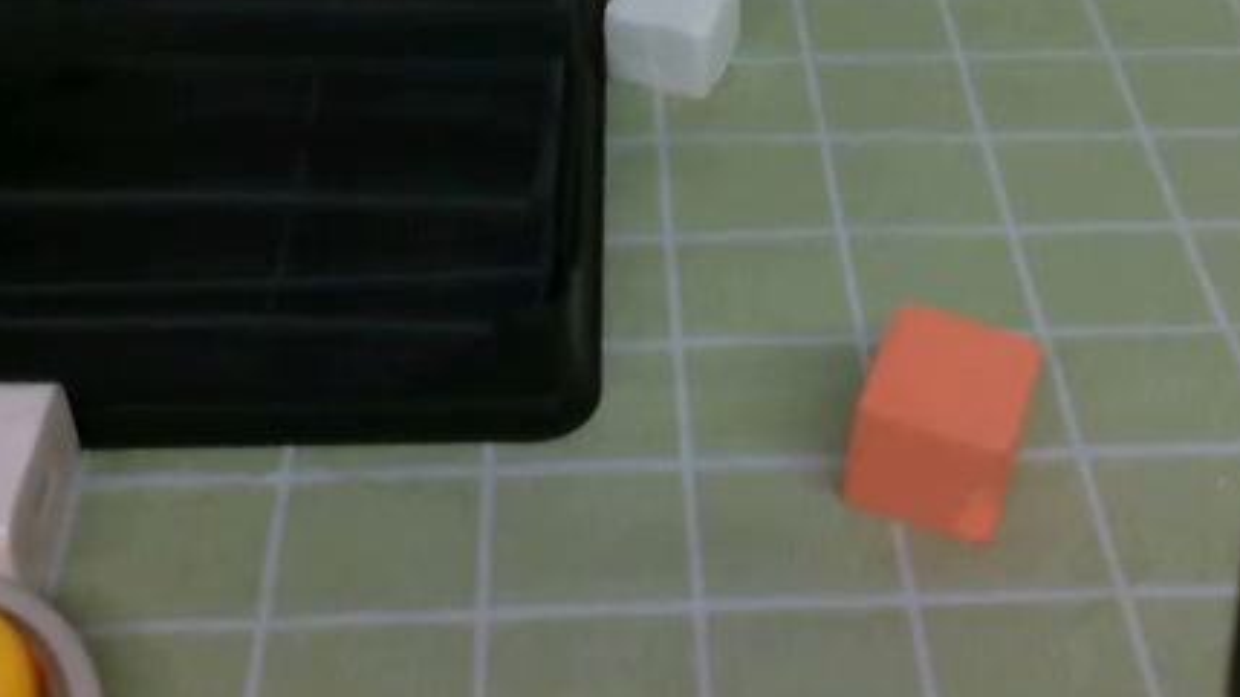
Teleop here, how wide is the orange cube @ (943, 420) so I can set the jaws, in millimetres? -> about 37 mm
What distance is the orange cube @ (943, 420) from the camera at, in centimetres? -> about 40.4 cm
